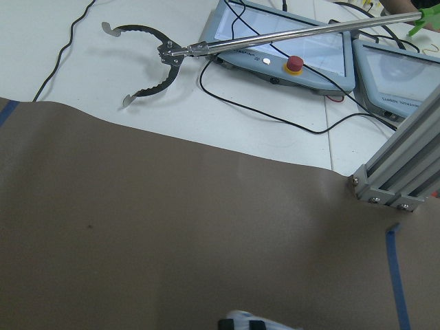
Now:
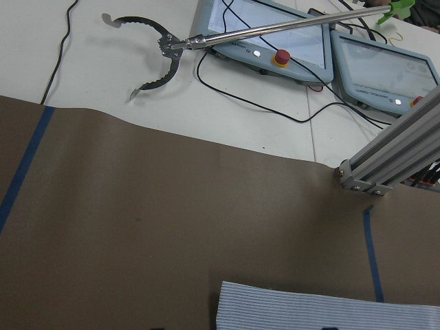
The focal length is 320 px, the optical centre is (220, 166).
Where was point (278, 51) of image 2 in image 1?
[289, 58]
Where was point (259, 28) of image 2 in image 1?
[269, 35]
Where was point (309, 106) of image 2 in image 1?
[327, 117]
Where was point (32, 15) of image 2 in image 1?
[37, 28]
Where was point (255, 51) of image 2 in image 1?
[265, 59]
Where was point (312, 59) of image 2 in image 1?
[330, 67]
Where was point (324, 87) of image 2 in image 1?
[346, 97]
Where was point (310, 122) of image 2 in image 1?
[328, 134]
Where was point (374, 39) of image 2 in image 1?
[404, 48]
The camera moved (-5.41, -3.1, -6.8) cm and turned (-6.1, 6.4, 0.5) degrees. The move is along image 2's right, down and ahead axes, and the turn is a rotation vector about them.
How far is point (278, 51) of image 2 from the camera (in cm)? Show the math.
Match in image 1: (289, 58)
Lens distortion: small
With the camera's turn undone = (289, 58) rotated by (6.1, -6.4, -0.5) degrees = (253, 20)
Disparity in y = 20 − 51 = -31 px
Pixels from centre = 20 − 166 = -146 px
Depth = (focal length × move down − pixels from centre × move ahead) ÷ disparity = (320 × (-3.1) − (-146) × (-6.8)) ÷ (-31) = (-992 − 992.8) ÷ (-31) = -1984.8 ÷ (-31) = 64.0 cm
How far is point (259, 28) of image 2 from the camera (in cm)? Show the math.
Match in image 1: (269, 35)
Lens distortion: small
With the camera's turn undone = (269, 35) rotated by (6.1, -6.4, -0.5) degrees = (233, -5)
Disparity in y = -5 − 28 = -33 px
Pixels from centre = -5 − 166 = -171 px
Depth = (focal length × move down − pixels from centre × move ahead) ÷ disparity = (320 × (-3.1) − (-171) × (-6.8)) ÷ (-33) = (-992 − 1162.8) ÷ (-33) = -2154.8 ÷ (-33) = 65.3 cm
